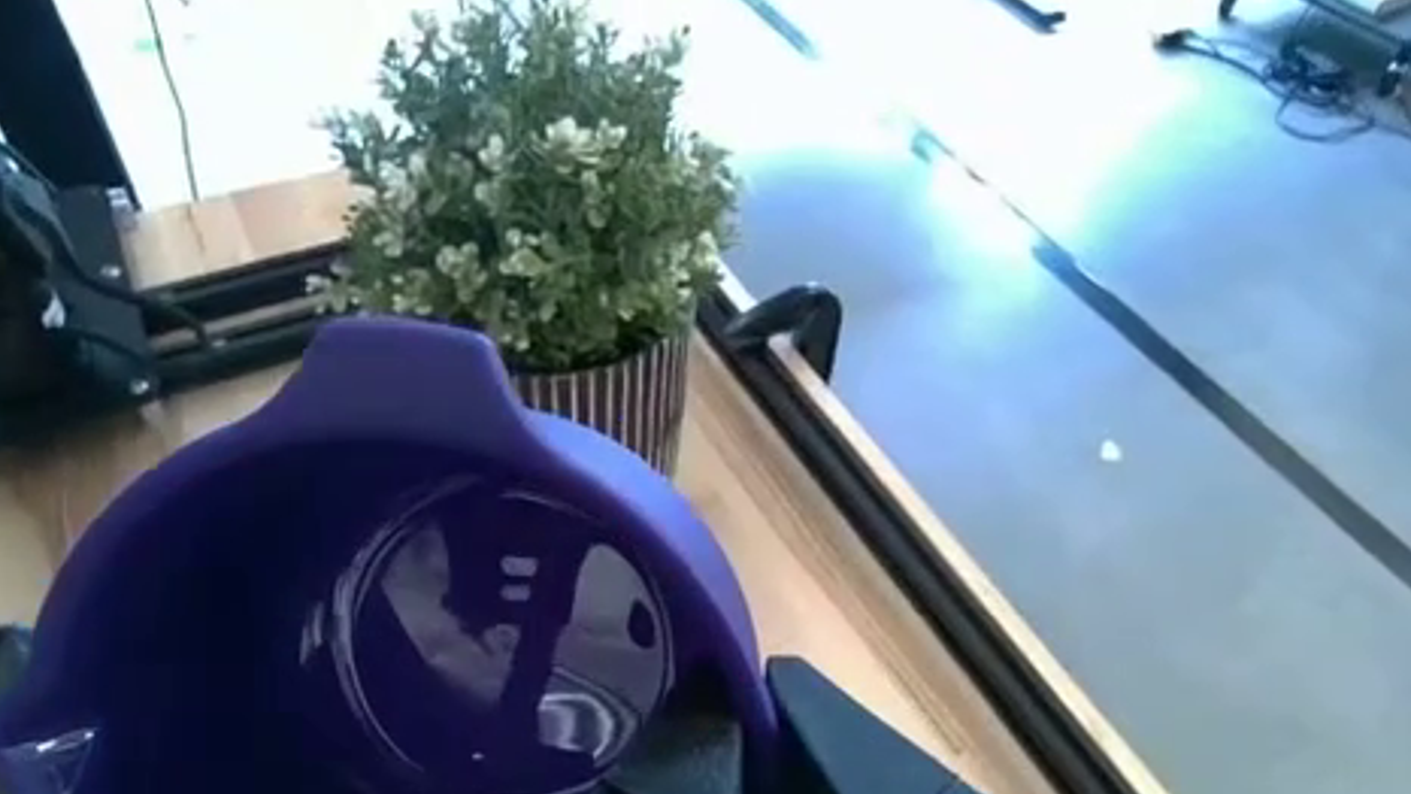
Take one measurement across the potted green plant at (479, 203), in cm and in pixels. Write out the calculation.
Actual size ≈ 14.9 cm
Edges: (350, 172), (718, 261)
Size in pixels = √((718 - 350)² + (261 - 172)²) = 379 px
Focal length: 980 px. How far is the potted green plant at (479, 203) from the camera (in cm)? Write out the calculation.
Depth = focal length · actual size / size in pixels = 980 · 14.9 / 379 = 38.5 cm
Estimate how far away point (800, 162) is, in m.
2.434
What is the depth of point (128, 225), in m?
0.641
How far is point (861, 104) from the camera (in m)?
2.624
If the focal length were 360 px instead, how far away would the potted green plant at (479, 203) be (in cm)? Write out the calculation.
Depth = focal length · actual size / size in pixels = 360 · 14.9 / 379 = 14.2 cm
